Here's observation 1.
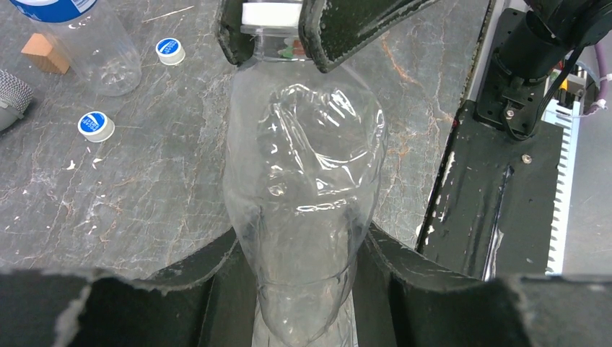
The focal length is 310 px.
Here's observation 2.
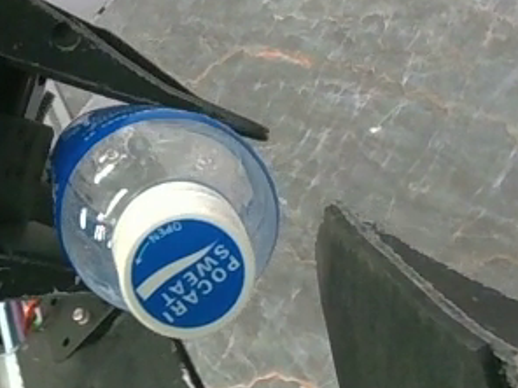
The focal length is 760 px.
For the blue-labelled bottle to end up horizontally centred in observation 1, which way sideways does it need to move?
right
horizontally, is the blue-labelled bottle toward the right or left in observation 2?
left
